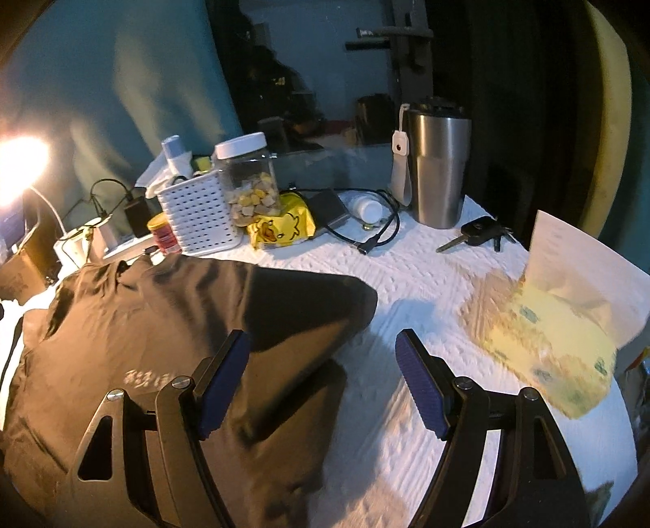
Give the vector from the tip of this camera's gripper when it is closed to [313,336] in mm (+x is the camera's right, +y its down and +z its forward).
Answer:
(-7, 15, 51)

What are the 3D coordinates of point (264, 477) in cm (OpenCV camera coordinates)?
(-3.4, 12.6, 10.7)

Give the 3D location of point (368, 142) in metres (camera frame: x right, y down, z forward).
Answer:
(0.096, -0.254, 0.468)

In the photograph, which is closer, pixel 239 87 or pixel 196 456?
pixel 196 456

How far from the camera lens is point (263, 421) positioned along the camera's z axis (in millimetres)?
136

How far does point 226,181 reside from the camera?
11.32 inches

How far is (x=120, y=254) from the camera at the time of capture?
14.06 inches

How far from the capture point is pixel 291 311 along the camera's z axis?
0.189 meters

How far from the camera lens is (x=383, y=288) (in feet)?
0.797

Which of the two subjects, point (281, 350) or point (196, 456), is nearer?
point (196, 456)

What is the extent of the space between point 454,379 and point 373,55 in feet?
1.612

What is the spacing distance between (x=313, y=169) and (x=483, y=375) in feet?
1.479

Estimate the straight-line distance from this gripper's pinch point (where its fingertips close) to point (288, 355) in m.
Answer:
0.055

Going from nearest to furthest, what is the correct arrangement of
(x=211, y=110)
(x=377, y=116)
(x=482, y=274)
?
(x=482, y=274) < (x=211, y=110) < (x=377, y=116)

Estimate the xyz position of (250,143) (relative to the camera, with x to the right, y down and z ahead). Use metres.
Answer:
(-0.085, -0.145, 0.265)

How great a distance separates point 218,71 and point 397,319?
362 millimetres

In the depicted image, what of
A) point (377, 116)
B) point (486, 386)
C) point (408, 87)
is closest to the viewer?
point (486, 386)

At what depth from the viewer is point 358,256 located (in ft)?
0.943

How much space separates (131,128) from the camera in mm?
277

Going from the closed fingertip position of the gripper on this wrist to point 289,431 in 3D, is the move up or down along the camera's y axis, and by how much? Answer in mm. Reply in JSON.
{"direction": "down", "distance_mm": 67}

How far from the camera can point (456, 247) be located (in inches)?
10.83

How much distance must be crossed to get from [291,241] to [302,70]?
1.057 feet

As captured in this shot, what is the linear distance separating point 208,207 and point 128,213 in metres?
0.201

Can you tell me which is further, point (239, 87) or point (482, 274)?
point (239, 87)

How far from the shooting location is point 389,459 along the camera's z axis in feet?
0.399

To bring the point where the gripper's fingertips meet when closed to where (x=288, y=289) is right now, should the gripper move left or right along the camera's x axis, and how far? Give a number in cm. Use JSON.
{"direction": "left", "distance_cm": 2.6}

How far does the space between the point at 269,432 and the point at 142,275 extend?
25.0 centimetres
